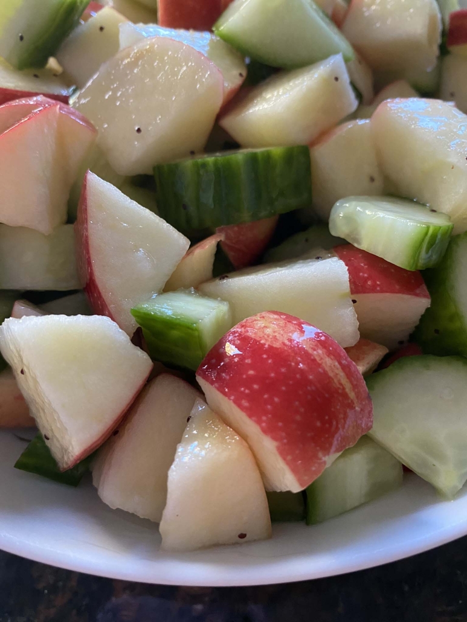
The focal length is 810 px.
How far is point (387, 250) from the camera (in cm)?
16.5
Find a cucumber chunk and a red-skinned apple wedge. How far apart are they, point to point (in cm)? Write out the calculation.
Cucumber chunk: pixel (234, 186), depth ≈ 17.4 cm
Red-skinned apple wedge: pixel (286, 395), depth ≈ 14.2 cm
Offset across the image ≈ 4.2 cm
Depth offset = 17.4 - 14.2 = 3.2 cm
Straight-line distance = √(offset across the image² + depth offset²) = √(4.2² + 3.2²) = 5.3 cm
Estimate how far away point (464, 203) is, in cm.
16.7
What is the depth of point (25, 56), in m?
0.189
